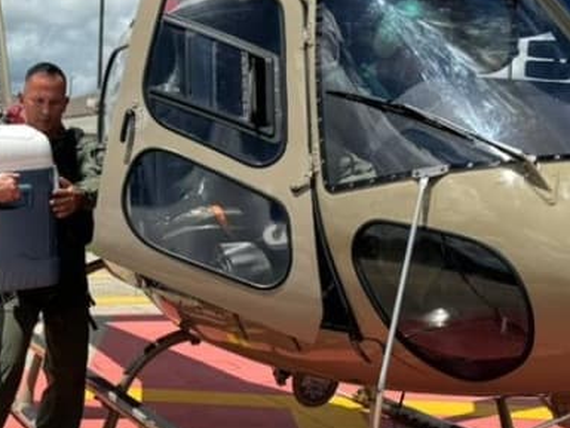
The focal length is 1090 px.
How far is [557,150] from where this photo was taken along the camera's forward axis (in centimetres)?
353

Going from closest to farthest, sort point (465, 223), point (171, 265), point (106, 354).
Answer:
point (465, 223) < point (171, 265) < point (106, 354)

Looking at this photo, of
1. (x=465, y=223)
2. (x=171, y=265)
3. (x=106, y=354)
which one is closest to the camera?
(x=465, y=223)

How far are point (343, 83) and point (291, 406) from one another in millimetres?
4049

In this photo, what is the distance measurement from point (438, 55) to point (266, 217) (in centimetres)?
81

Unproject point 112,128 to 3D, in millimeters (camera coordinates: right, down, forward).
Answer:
(-750, -369, 4694)

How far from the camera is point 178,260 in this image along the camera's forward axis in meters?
4.19

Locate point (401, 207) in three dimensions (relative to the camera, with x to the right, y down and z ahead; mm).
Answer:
(359, -20, 3478)

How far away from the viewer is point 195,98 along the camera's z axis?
4.27m

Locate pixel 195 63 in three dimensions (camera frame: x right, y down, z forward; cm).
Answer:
(-36, -59, 431)

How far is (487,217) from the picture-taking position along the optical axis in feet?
11.0

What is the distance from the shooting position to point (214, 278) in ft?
13.3

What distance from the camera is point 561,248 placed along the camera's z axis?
10.7 feet

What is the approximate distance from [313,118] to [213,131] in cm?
49

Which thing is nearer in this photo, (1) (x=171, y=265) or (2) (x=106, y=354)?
(1) (x=171, y=265)

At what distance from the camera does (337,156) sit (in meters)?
3.72

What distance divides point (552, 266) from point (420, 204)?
426mm

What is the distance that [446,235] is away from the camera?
133 inches

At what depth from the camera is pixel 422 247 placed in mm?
3412

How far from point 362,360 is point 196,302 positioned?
2.68 ft

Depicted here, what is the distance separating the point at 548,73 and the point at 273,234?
107 cm

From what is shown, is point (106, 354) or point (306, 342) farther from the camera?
point (106, 354)

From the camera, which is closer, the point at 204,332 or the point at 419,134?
the point at 419,134
